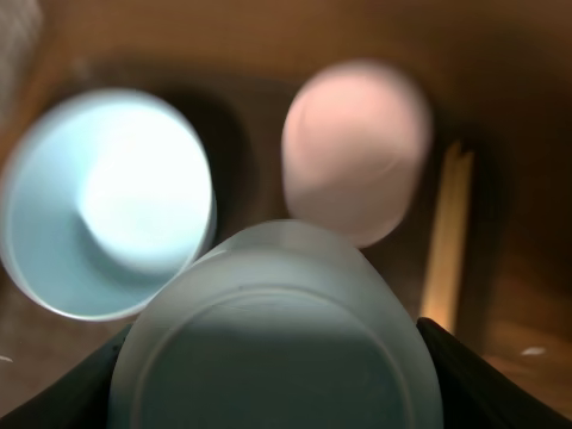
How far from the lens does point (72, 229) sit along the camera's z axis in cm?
24.5

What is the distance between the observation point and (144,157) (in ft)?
0.834

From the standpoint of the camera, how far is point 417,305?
0.214 metres

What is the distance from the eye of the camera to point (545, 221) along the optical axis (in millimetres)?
217

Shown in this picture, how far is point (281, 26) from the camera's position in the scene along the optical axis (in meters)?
0.266

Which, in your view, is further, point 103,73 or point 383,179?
point 103,73

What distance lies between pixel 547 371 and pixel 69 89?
1.149 ft

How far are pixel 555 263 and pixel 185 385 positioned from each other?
21.9 cm

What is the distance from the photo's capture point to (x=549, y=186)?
8.69 inches

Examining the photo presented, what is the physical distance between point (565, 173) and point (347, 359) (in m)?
0.218

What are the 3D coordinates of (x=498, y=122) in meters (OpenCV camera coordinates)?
(0.128, -0.056, 0.232)

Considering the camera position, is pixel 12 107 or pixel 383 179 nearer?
pixel 383 179

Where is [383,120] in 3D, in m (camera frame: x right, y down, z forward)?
(0.038, -0.037, 0.152)

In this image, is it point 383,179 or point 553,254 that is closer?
point 383,179

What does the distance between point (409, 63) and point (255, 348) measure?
9.06 inches

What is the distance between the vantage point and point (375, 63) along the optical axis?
0.822 ft

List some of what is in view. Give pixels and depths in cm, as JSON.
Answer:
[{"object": "small light blue bowl", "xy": [103, 204], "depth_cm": 25.3}, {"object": "white cup", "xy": [358, 150], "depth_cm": 15.1}, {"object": "light blue cup", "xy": [278, 322], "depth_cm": 7.1}]

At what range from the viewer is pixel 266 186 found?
0.243 m
